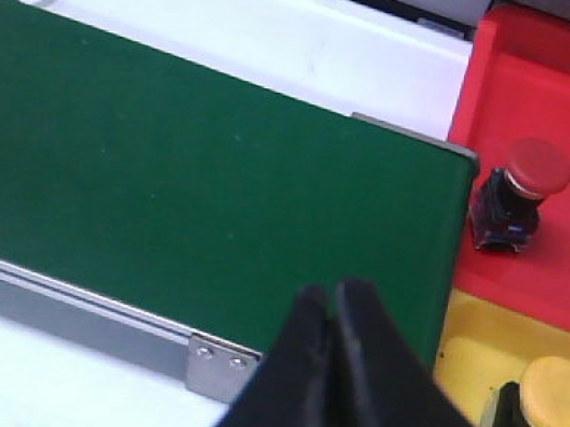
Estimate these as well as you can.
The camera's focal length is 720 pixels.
Checking: how far is the red button seen at (536, 165) from my camera right now?
406 mm
Checking: how far is the yellow button seen at (560, 401) from my camera right now?
329 mm
Let me know whether the red button seen at (536, 165) exceeds 16 mm in width. Answer yes or no.
yes
